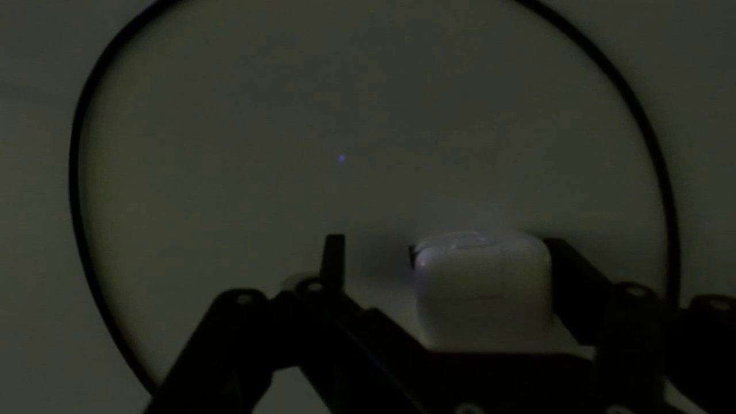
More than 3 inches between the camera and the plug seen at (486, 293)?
Yes.
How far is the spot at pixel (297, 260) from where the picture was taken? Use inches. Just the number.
6.7
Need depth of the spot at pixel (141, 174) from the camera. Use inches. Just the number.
6.7
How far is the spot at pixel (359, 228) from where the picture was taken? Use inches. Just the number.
6.6
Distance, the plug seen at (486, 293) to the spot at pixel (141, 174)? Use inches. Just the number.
5.5
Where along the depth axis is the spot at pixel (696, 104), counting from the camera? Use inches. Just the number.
6.1
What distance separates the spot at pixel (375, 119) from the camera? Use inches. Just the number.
6.4
